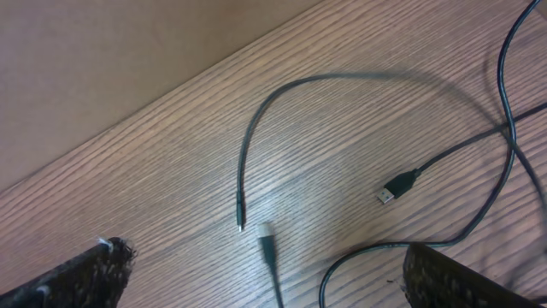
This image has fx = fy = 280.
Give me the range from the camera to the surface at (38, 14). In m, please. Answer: The depth is 0.200 m.
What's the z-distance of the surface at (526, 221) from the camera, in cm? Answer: 25.7 cm, roughly.
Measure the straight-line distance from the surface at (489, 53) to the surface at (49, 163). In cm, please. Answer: Roughly 52.8 cm.
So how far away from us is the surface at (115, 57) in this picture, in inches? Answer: Depth: 10.3 in.
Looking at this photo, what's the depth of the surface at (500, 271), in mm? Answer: Close to 252 mm.
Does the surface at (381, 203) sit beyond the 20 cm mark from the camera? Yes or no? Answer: Yes
